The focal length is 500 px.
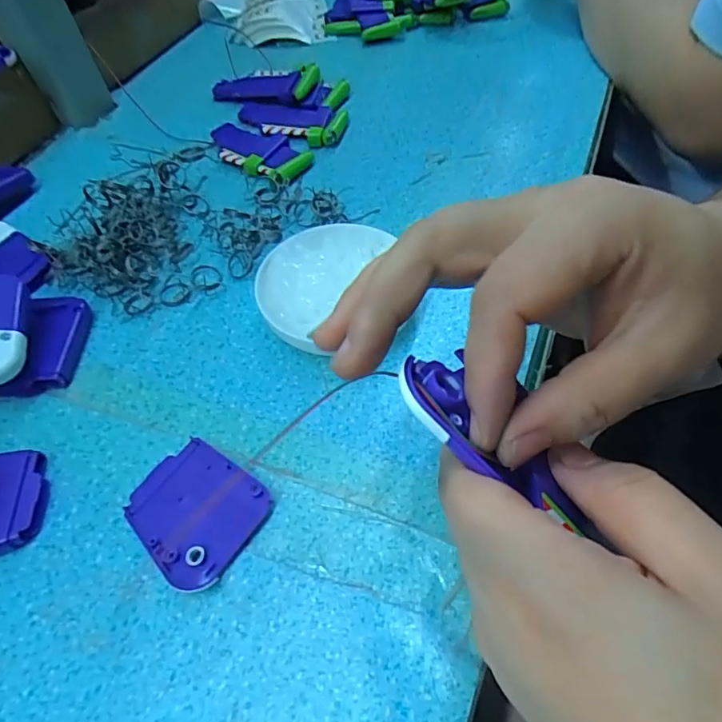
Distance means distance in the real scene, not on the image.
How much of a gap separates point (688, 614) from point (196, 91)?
0.496 meters

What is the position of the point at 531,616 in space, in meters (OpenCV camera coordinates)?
(0.037, 0.056, 0.105)

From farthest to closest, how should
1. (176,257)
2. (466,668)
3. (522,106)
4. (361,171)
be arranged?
(522,106), (361,171), (176,257), (466,668)

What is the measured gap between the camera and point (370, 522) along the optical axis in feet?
0.722

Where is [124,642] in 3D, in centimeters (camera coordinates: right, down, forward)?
(-9.5, 11.4, 19.9)

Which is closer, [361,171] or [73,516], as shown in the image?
[73,516]

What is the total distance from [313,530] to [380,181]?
0.841 feet

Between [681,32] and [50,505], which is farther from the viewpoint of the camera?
[681,32]

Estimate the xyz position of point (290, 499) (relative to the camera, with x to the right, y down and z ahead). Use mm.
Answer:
(-32, 64, 229)

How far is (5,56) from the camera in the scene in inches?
14.64

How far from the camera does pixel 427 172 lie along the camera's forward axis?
0.370 metres

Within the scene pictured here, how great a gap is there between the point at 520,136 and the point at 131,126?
0.313 metres

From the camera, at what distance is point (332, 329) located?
16.1 centimetres

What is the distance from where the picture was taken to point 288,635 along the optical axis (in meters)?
0.197

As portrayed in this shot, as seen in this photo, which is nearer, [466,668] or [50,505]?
[466,668]

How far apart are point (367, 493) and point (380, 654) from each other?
6.6cm

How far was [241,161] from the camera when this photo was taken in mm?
384

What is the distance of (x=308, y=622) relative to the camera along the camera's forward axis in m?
0.199

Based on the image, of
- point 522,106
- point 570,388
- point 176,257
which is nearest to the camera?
point 570,388

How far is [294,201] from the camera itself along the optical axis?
1.151 feet

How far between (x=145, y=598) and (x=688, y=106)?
0.467 meters

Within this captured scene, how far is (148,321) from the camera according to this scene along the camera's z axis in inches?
11.75

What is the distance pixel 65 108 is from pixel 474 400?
0.460 metres
